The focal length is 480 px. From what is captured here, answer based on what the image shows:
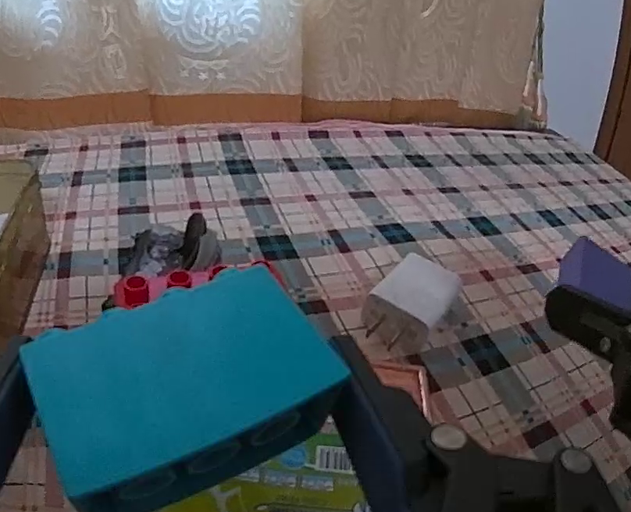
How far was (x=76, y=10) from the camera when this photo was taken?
0.309 metres

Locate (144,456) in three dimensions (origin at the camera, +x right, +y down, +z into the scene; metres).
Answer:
(-0.029, 0.038, 0.079)

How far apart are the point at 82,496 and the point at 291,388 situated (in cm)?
4.7

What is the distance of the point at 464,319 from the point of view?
259mm

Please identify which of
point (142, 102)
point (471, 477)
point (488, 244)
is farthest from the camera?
point (142, 102)

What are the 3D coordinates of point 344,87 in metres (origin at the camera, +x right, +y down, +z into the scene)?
(0.034, -0.164, 0.457)

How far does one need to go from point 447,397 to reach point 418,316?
1.61 inches

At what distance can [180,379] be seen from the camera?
0.301ft

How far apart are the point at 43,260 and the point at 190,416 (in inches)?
7.66

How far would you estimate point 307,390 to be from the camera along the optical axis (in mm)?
97

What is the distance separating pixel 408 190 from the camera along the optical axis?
1.233 ft

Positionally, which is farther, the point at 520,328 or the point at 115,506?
the point at 520,328

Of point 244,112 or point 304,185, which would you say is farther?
point 244,112

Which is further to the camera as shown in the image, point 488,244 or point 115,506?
point 488,244

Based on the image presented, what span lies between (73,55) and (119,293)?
0.282 metres

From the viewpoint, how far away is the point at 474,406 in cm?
21.0

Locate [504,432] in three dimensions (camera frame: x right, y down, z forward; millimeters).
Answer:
(92, 80, 199)

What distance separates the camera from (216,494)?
0.130 meters

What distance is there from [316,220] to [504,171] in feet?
0.765

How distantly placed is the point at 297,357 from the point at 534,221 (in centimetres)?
32.9

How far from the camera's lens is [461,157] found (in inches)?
17.89

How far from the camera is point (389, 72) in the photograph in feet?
1.521

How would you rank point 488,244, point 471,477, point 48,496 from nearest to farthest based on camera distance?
1. point 471,477
2. point 48,496
3. point 488,244
